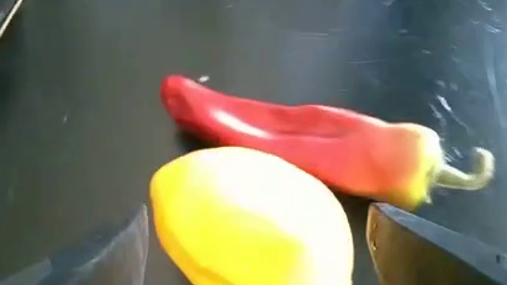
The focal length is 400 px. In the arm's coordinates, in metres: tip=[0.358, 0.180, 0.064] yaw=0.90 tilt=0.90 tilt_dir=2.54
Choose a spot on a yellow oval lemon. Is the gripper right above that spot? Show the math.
Yellow oval lemon: at (254, 232)
Spot straight below the gripper: (264, 244)
Offset right in the picture ≈ -0.003 m
Offset up in the picture ≈ 0.004 m
Picture right, in the arm's axes = (cos(yaw), sin(yaw)) = (cos(0.90), sin(0.90)) = (0.622, 0.783)
Picture up, in the arm's axes = (-sin(yaw), cos(yaw)) = (-0.783, 0.622)
Move = offset right × picture right + offset up × picture up = -0.003 × (0.622, 0.783) + 0.004 × (-0.783, 0.622) = (-0.005, 0.000) m
New position = tip + move = (0.358, 0.180) + (-0.005, 0.000) = (0.353, 0.180) m
Length of the move = √((-0.005)² + 0.000²) = 0.005 m
Lined up (within 0.02 m)? 0.005 < 0.02, so yes
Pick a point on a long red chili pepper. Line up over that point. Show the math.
Long red chili pepper: at (320, 146)
Spot straight below the gripper: (264, 244)
Offset right in the picture ≈ 0.024 m
Offset up in the picture ≈ 0.045 m
Picture right, in the arm's axes = (cos(yaw), sin(yaw)) = (cos(0.90), sin(0.90)) = (0.622, 0.783)
Picture up, in the arm's axes = (-sin(yaw), cos(yaw)) = (-0.783, 0.622)
Move = offset right × picture right + offset up × picture up = 0.024 × (0.622, 0.783) + 0.045 × (-0.783, 0.622) = (-0.020, 0.047) m
New position = tip + move = (0.358, 0.180) + (-0.020, 0.047) = (0.338, 0.227) m
Length of the move = √((-0.020)² + 0.047²) = 0.051 m
Lined up before moving (within 0.02 m)? 0.051 ≥ 0.02, so no
